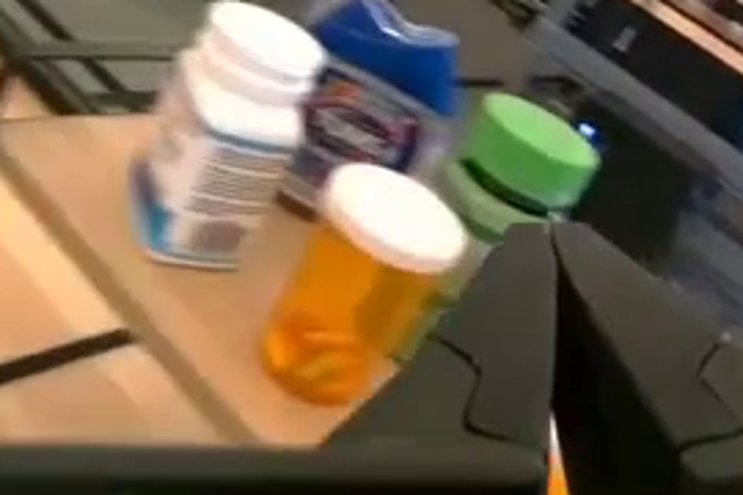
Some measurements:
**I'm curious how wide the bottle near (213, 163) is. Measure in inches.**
Looks like 2.0 in.

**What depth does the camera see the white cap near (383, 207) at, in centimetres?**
I'd estimate 27.1 cm.

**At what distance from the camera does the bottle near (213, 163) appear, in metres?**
The bottle near (213, 163) sits about 0.288 m away.

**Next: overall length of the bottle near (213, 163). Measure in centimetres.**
Looks like 9.0 cm.

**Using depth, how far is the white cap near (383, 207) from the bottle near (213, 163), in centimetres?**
It's about 6.0 cm.

